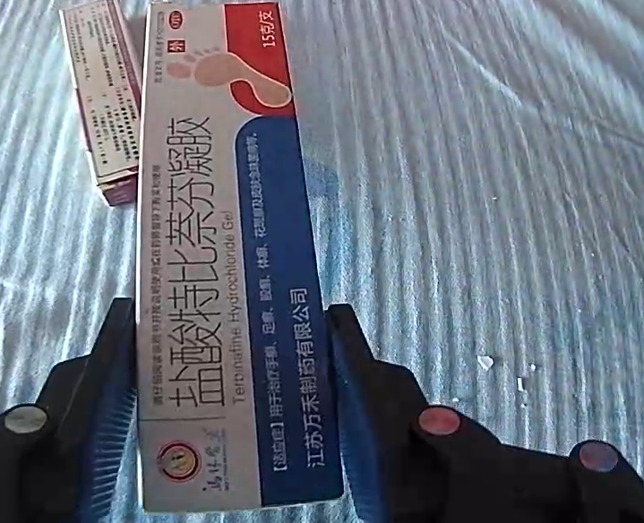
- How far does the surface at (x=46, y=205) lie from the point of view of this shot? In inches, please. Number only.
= 7.8
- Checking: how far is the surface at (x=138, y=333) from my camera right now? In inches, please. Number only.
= 4.2
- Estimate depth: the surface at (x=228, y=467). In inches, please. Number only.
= 3.9
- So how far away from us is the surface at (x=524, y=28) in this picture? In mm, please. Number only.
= 261
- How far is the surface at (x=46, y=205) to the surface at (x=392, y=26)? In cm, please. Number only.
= 18.1
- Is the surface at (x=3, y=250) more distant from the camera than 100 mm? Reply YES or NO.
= YES.
